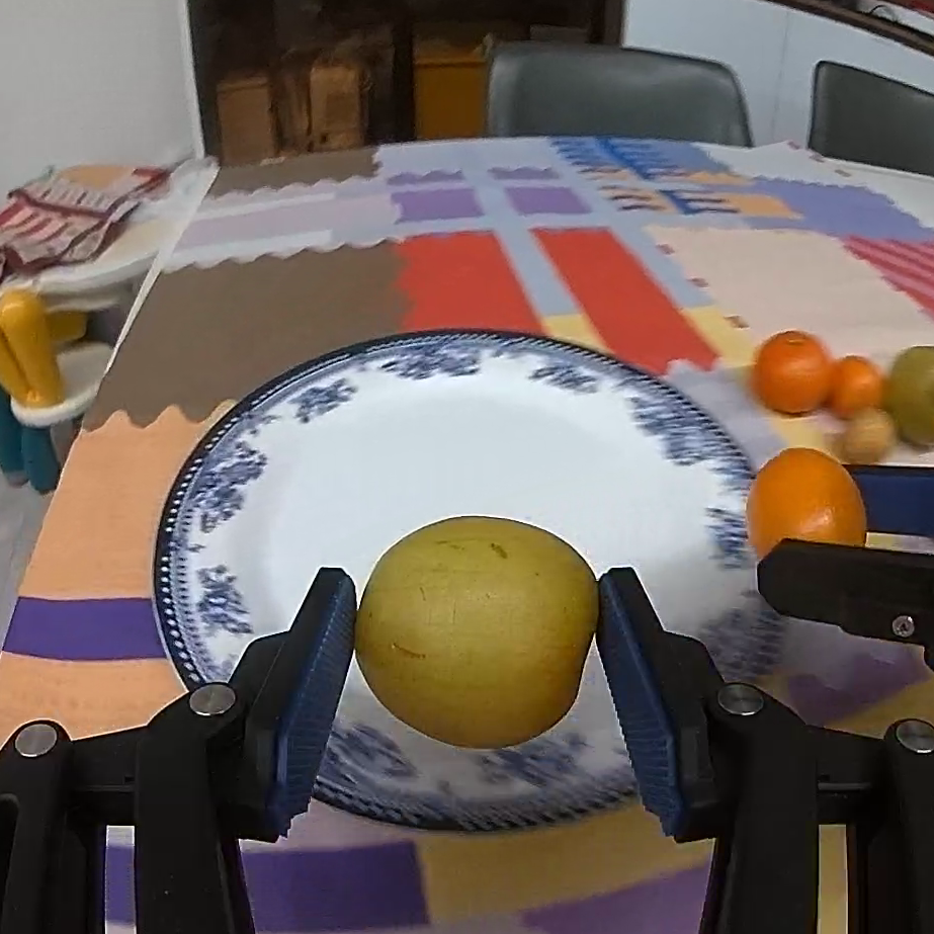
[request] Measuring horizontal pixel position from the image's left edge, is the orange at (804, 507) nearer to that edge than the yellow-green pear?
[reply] no
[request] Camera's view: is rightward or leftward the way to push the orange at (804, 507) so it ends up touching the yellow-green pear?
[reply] leftward
